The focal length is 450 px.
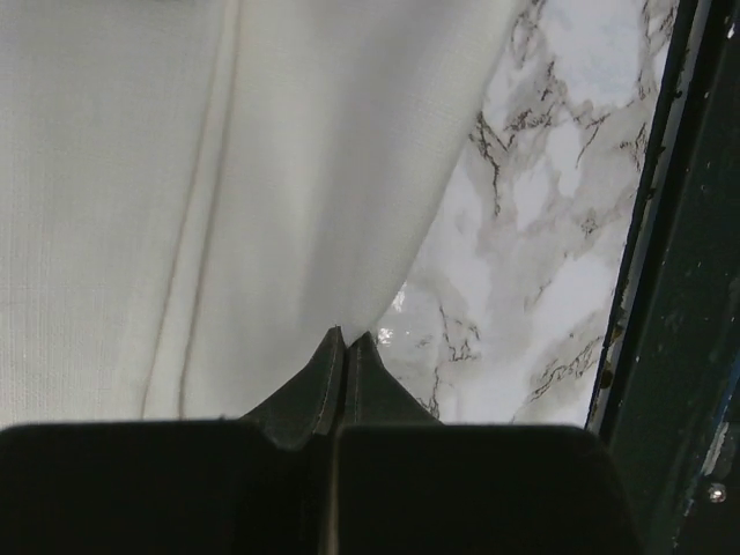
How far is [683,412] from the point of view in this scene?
23.1cm

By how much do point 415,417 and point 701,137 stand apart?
17.8 cm

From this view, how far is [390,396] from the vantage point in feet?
0.292

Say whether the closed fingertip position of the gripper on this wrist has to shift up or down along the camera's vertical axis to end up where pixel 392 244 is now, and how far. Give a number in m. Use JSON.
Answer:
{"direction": "up", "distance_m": 0.032}

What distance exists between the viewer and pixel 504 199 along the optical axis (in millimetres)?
168

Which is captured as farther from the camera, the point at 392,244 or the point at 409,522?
the point at 392,244

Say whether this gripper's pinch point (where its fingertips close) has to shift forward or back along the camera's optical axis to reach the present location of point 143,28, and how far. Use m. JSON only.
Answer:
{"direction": "back", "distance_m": 0.025}

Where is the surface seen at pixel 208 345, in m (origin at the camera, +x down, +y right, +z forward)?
(0.022, -0.059, 0.161)

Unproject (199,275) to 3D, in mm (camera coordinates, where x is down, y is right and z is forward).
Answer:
(-2, -59, 152)

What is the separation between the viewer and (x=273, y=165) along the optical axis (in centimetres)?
14.6

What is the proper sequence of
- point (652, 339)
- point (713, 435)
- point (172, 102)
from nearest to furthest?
1. point (172, 102)
2. point (652, 339)
3. point (713, 435)

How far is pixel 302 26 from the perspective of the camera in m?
0.134

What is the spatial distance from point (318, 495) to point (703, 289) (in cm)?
21.9

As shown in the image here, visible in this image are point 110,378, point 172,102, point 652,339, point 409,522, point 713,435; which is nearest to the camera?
point 409,522

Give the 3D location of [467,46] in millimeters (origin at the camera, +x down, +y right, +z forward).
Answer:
(-77, 31, 146)

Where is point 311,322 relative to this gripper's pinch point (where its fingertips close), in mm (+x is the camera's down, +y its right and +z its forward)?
(-4, -16, 17)

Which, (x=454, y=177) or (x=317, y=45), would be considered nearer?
(x=317, y=45)

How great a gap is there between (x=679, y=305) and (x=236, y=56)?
21.0 cm

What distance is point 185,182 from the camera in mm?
141

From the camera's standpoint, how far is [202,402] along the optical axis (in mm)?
167

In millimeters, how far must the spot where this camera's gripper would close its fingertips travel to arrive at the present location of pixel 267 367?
41

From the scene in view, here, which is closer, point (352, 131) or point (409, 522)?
point (409, 522)

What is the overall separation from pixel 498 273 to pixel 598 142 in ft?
0.199

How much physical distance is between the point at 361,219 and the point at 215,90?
6.0cm

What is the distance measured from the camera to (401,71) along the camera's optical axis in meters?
0.144

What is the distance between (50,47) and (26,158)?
3.2 cm

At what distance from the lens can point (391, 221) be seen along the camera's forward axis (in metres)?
0.159
